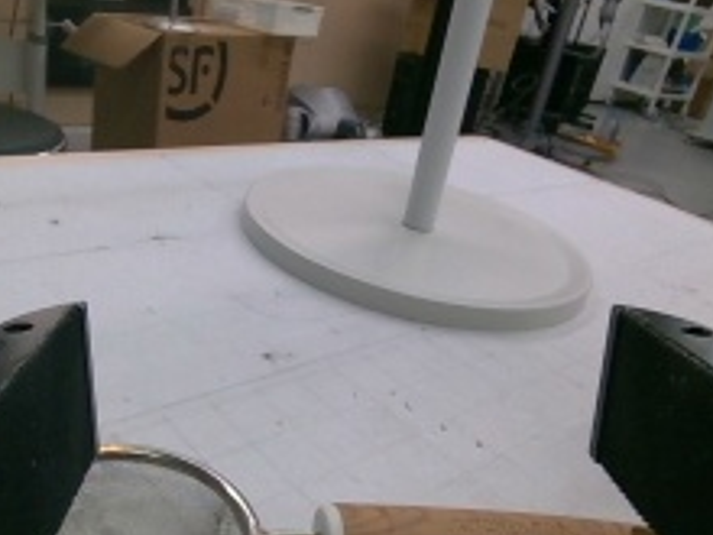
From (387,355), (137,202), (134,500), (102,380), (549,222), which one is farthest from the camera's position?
(549,222)

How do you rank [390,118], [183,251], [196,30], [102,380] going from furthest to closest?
1. [390,118]
2. [196,30]
3. [183,251]
4. [102,380]

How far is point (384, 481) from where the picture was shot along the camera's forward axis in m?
0.24

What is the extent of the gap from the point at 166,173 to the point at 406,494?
31.0cm

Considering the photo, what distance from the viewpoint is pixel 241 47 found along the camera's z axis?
6.314ft

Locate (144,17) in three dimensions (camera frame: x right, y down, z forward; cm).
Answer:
(-56.4, -65.9, 185.3)

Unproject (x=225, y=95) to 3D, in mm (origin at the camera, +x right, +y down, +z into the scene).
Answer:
(-365, -471, 1942)

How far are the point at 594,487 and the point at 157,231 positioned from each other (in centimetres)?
24.9

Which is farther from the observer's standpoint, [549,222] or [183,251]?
[549,222]

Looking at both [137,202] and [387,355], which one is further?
[137,202]

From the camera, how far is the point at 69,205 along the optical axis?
0.39 meters

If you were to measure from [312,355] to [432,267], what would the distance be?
0.11 metres

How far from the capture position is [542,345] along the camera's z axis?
14.07 inches

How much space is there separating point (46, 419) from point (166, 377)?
18.0 cm

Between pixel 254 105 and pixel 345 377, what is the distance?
185.9cm

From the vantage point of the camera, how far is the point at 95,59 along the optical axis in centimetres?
172.3

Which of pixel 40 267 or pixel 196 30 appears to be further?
pixel 196 30

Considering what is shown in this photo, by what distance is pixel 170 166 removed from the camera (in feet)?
1.57

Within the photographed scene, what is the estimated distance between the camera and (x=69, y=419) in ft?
0.30

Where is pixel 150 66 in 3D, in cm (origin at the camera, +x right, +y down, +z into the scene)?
(-51.6, -50.1, 174.3)

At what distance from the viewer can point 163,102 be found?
1772 millimetres

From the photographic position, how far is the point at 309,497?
0.22 m

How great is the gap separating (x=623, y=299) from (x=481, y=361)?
0.496 feet
